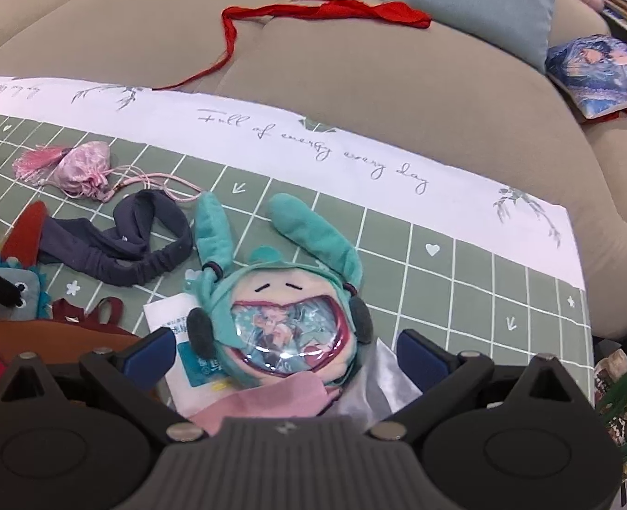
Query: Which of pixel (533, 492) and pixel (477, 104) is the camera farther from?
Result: pixel (477, 104)
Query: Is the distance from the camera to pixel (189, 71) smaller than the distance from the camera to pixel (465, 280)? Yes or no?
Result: no
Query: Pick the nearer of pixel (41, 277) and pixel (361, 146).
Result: pixel (41, 277)
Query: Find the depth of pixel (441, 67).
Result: 51.0 centimeters
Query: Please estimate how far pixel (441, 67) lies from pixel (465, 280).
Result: 41.1 centimeters
